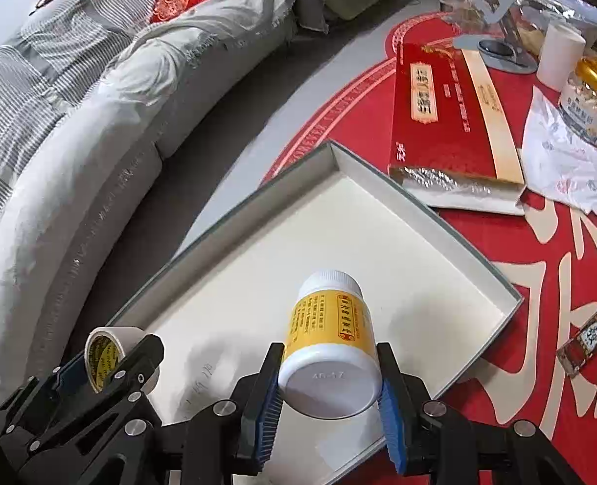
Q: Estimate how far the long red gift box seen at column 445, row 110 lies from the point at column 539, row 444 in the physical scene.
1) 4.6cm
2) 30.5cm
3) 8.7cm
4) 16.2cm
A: 2) 30.5cm
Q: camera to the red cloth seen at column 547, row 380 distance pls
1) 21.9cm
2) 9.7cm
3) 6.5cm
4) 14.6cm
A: 4) 14.6cm
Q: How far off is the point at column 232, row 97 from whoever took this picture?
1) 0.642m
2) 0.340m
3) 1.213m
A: 3) 1.213m
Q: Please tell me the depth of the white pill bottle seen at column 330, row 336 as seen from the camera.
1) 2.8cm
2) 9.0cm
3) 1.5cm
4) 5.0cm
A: 2) 9.0cm
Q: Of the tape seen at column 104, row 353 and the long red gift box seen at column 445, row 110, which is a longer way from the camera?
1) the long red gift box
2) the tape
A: 1) the long red gift box
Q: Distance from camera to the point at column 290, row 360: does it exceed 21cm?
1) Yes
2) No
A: 2) No
